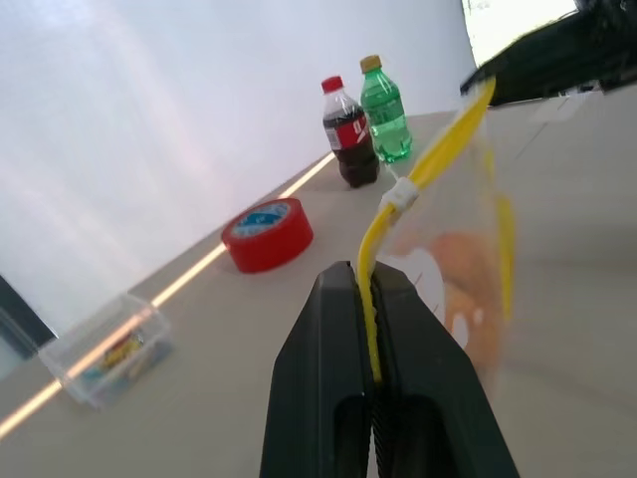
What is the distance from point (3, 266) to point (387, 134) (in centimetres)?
69.4

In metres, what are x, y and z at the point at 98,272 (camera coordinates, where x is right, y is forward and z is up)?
(-0.433, 0.762, -0.059)

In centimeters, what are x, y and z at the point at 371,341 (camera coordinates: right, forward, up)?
(0.9, 6.8, -1.7)

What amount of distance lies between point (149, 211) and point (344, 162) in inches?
17.32

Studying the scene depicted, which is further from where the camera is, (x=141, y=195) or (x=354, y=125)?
(x=141, y=195)

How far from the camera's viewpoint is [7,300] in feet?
2.23

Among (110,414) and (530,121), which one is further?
(530,121)

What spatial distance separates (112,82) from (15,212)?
0.29 metres

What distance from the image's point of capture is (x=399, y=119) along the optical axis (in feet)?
1.99

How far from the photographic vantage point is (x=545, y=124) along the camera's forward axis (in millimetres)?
546

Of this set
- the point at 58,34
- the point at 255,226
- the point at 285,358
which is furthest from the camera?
the point at 58,34

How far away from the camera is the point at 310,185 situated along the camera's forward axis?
70.3cm

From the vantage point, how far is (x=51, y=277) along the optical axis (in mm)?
718

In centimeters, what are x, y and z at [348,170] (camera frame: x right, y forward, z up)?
(4.5, 60.2, 10.9)

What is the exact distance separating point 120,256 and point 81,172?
0.17 meters

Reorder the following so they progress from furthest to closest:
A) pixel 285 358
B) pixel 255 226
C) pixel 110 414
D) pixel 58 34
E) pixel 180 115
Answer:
1. pixel 180 115
2. pixel 58 34
3. pixel 255 226
4. pixel 110 414
5. pixel 285 358

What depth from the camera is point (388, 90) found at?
58.5 cm

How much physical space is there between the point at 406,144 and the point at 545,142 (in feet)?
0.67

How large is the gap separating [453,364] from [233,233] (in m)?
0.48

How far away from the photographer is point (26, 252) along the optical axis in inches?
27.14

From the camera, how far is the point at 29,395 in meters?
0.45

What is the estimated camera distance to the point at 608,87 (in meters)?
0.20

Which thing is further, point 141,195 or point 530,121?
point 141,195
